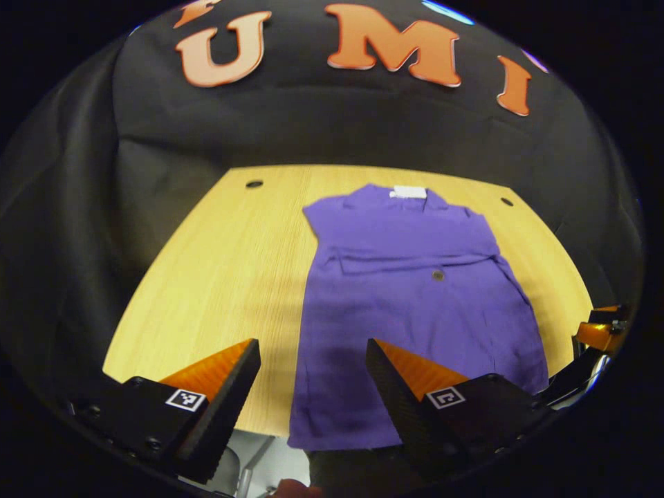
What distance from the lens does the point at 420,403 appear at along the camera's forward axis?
65 millimetres

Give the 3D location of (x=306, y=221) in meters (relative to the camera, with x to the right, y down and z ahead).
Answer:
(-0.056, -0.068, 0.474)

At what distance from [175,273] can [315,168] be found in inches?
22.49

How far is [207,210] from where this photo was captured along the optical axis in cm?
52.3

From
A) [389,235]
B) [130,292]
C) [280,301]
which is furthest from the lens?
[130,292]

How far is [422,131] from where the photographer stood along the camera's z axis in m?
0.552

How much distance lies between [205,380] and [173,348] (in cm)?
24.4

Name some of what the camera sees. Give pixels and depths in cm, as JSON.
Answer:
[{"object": "black cloth wall", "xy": [283, 125], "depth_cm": 56.4}, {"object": "wooden table", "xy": [214, 277], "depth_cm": 34.2}, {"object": "small white tag", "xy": [409, 193], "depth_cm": 57.7}, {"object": "small button", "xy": [437, 275], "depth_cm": 34.5}, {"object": "purple shirt", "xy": [414, 298], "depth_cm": 31.2}]

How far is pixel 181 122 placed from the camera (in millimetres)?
493

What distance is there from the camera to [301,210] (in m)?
0.510

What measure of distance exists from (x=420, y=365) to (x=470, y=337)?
0.229 m

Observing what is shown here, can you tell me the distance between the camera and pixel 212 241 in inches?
16.48

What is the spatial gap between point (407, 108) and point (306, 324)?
26.13 inches

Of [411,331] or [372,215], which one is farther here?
[372,215]

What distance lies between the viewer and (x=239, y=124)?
54.4 cm

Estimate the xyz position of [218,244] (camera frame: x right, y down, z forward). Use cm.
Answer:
(-23.3, -1.2, 41.1)

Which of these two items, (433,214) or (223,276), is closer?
(223,276)

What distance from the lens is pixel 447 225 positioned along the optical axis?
457mm
